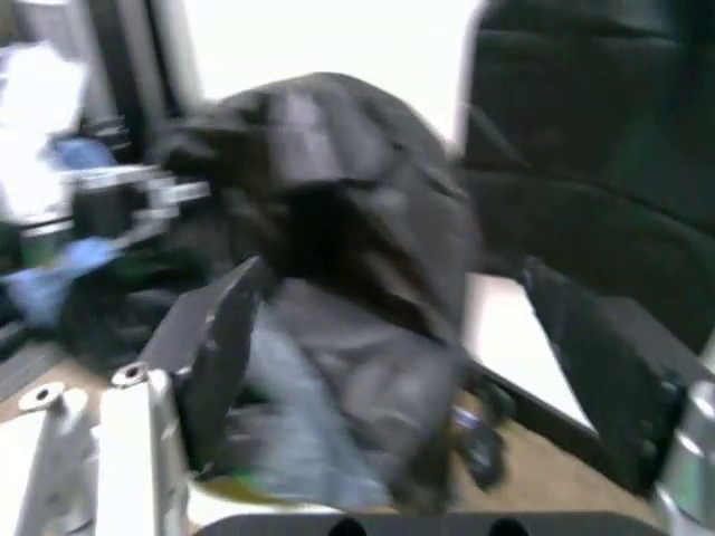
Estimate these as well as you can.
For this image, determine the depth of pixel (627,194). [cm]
~37.7cm

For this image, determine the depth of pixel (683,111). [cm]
~32.4cm

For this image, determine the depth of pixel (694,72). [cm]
~31.1cm

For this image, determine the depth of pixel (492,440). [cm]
~55.4cm

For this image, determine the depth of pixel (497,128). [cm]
~42.5cm

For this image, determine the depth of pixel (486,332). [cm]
~57.4cm

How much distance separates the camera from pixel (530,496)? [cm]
~51.2cm

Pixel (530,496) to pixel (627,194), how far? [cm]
~33.3cm

